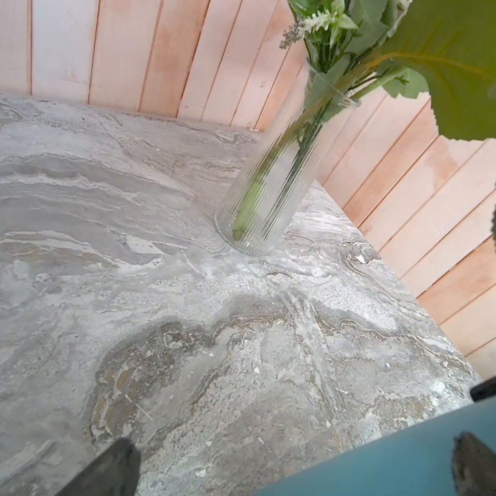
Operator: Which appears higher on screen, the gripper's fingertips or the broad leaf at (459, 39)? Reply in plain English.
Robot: The broad leaf at (459, 39) is higher in the shot.
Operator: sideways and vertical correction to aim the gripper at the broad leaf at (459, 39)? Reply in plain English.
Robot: About 113 mm right and 120 mm up.
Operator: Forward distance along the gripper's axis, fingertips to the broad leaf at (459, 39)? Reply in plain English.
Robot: About 188 mm, forward only.
